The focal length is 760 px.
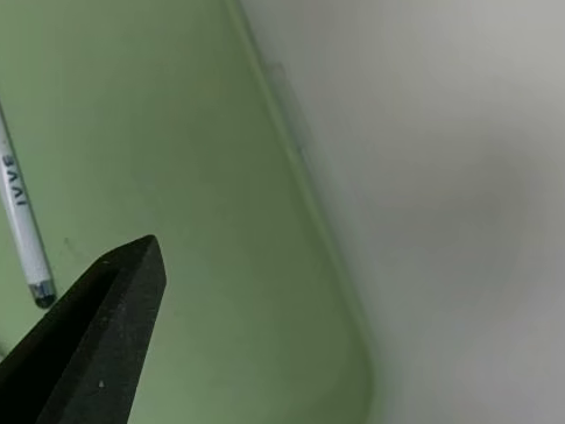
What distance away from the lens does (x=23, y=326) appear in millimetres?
330

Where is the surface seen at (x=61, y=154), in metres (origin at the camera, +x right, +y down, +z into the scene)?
(-0.086, -0.022, 0.316)

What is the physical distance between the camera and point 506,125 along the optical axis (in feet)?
0.818

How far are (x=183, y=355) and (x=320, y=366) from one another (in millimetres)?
57

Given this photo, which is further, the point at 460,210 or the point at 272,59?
the point at 272,59

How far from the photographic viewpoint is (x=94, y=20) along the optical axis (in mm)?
306

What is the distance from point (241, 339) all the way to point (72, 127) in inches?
4.17

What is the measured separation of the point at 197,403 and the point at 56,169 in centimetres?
10.8

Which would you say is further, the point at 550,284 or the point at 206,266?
the point at 206,266

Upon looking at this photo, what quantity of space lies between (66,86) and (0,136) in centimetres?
3.5

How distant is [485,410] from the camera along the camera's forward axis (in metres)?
0.256

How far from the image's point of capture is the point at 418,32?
25.9cm

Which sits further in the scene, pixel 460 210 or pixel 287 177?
pixel 287 177

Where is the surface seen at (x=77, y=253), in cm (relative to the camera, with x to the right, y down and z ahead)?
(-8.1, 1.7, 31.6)

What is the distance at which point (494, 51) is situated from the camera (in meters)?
0.250

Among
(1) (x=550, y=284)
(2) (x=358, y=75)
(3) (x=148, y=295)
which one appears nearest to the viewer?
(3) (x=148, y=295)

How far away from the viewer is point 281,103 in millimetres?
280

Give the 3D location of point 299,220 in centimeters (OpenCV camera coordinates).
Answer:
(0.7, 0.4, 27.8)

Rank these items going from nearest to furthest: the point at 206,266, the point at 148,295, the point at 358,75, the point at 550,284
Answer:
the point at 148,295 < the point at 550,284 < the point at 358,75 < the point at 206,266

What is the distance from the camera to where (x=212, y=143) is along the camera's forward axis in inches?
11.41

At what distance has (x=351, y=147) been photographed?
0.271m

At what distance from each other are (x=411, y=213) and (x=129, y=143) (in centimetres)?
11.3

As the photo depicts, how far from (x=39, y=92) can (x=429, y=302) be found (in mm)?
174
